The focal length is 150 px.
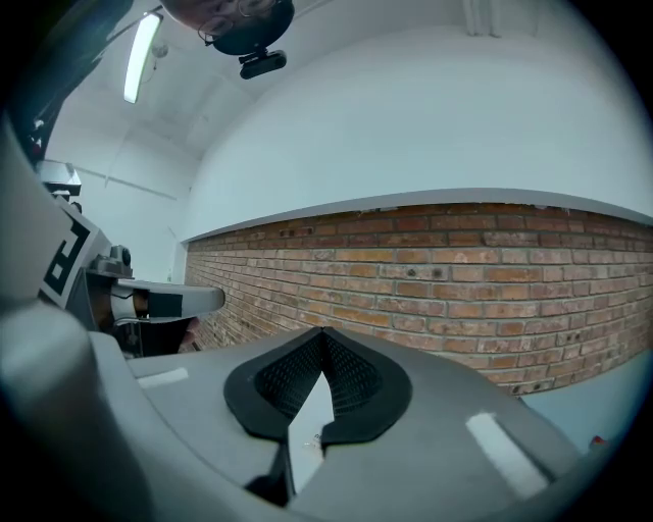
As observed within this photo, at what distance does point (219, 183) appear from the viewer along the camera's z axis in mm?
1137

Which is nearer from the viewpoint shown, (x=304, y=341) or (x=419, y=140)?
(x=304, y=341)

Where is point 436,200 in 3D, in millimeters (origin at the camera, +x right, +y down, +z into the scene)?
(339, -168, 394)

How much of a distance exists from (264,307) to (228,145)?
1.715 meters

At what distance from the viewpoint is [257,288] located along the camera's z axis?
0.856 meters

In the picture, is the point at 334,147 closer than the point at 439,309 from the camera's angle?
No

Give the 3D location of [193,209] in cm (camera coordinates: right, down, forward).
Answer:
(-167.9, -58.5, 156.7)

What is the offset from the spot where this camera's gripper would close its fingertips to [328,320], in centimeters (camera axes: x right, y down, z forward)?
(2.0, 21.5, 49.4)

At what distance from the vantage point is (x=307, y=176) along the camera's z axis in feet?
1.892

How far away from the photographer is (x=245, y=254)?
38.23 inches

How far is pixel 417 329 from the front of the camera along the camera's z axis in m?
0.431

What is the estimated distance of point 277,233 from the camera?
829 millimetres

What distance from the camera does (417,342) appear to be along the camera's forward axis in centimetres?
42.3

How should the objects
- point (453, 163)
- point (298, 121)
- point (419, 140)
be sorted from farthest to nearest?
point (298, 121), point (419, 140), point (453, 163)

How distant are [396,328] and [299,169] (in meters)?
0.727

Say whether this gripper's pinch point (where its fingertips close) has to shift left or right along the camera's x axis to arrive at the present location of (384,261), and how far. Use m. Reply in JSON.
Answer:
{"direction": "right", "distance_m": 0.217}

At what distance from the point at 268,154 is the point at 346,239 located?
2.232 ft

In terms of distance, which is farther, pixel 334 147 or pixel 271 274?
pixel 271 274

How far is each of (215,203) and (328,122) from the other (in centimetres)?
108.5

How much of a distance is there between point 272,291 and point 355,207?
587 mm

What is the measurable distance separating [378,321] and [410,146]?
1.939 ft

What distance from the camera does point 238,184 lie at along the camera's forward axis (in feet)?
2.983

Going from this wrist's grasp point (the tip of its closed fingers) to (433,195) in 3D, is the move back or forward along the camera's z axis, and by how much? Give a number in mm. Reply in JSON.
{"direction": "forward", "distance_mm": 262}

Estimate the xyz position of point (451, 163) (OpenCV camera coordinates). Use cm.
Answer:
(35.2, -25.5, 31.7)

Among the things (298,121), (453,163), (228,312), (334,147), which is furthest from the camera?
(228,312)

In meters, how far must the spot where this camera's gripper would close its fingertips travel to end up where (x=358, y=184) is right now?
0.464

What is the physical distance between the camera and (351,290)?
1.872 ft
